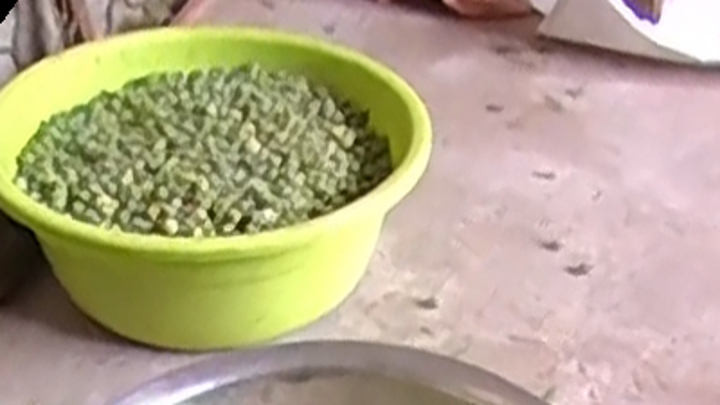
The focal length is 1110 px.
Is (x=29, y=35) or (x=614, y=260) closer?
(x=614, y=260)

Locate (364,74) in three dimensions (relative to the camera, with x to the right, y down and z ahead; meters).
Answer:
(0.005, -0.139, 1.216)

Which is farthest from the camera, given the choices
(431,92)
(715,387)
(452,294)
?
(431,92)

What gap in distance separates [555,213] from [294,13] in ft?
1.95

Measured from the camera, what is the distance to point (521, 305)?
116.1cm

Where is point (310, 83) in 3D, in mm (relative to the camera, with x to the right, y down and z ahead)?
(-55, -134, 1261)

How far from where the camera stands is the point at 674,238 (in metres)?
1.28

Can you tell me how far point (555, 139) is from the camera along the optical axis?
154.0 cm

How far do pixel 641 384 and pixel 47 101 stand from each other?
0.69 metres

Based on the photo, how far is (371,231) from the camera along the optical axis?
1118mm

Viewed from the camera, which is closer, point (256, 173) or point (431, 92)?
point (256, 173)

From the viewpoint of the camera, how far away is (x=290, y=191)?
1078 millimetres

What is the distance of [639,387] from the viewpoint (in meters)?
1.07

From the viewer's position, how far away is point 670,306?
3.862 ft

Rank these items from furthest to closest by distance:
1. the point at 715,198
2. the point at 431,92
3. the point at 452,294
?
the point at 431,92 > the point at 715,198 > the point at 452,294

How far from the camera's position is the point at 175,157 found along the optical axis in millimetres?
1117

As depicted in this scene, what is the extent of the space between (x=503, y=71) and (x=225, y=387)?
33.58 inches

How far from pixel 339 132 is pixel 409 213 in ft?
0.46

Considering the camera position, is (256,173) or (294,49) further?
(294,49)

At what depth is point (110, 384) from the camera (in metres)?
1.06

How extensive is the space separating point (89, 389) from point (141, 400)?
24.7cm

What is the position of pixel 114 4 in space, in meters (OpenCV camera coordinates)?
(-0.315, -0.254, 1.464)

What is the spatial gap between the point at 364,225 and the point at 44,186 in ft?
1.02
